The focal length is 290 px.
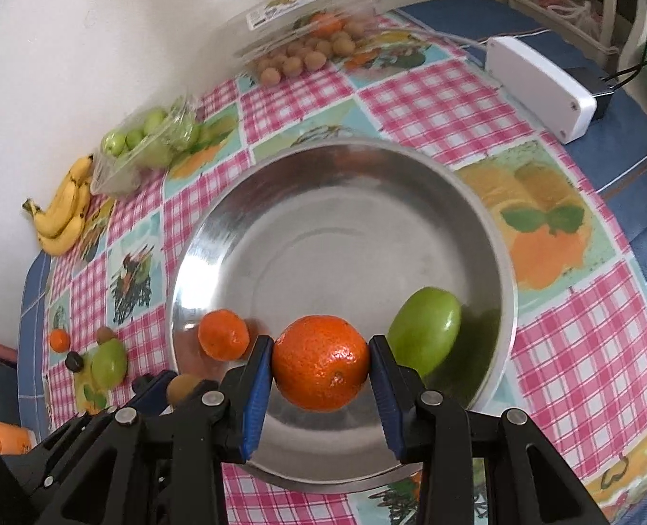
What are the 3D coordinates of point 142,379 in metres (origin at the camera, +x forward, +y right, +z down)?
(0.214, -0.163, 0.105)

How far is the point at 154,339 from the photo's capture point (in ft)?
0.812

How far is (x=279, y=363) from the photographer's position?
110 mm

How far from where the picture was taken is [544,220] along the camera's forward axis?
16.5cm

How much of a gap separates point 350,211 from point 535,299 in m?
0.147

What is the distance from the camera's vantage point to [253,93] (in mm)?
338

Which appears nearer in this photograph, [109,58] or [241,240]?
[241,240]

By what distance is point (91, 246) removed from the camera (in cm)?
35.9

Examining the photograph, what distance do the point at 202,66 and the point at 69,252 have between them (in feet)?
1.377

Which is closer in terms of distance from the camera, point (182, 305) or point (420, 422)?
point (420, 422)

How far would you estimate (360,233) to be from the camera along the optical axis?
211 mm

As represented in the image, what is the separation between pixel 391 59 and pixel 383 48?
0.040 metres

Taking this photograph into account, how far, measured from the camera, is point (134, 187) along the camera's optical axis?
333mm

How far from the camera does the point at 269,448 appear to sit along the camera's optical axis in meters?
0.160

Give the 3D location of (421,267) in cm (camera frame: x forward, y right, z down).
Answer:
(18.7, 6.5, 0.3)

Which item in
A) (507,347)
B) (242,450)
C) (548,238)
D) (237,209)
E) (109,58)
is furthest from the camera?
(109,58)

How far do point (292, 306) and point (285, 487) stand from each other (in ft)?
0.412

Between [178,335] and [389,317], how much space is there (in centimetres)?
15.6

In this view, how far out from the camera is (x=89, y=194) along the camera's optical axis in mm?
402

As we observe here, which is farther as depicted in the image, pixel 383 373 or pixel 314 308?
pixel 314 308

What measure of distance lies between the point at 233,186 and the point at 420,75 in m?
0.218

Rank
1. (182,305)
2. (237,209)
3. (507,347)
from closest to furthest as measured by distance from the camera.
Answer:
(507,347) → (182,305) → (237,209)

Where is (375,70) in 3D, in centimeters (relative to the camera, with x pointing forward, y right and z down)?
(26.6, 5.8, -20.9)
